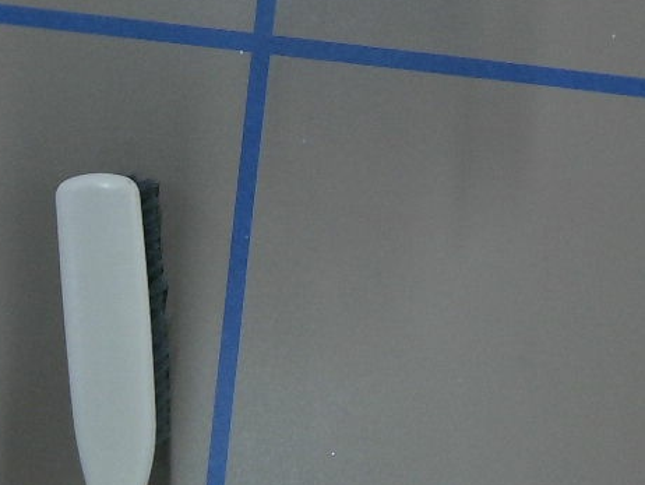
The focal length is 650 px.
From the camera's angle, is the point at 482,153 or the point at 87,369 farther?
the point at 482,153

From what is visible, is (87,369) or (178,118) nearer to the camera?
(87,369)

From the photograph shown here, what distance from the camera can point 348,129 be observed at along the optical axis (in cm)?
35.0

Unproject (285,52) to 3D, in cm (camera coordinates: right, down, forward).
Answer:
(-2.0, -10.2, 34.8)

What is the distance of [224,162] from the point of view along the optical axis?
0.348m

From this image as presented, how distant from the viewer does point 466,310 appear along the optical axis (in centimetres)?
35.5

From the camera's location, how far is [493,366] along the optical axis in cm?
35.6

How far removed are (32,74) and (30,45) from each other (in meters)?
0.015

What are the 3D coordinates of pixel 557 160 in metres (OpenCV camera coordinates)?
(0.128, -0.045, 0.355)

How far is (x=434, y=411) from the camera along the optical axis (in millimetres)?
356

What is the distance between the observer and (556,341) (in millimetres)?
357

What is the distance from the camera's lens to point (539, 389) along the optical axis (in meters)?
0.358

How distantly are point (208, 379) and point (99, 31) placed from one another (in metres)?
0.195

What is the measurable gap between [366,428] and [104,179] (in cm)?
19.0

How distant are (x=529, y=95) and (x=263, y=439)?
23.7 cm

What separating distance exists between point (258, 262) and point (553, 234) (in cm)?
16.2

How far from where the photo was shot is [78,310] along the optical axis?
0.949 feet

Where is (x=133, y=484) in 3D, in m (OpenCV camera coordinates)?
(-0.088, 0.112, 0.296)

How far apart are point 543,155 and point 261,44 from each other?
164 millimetres

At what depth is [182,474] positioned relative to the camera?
35.1 cm
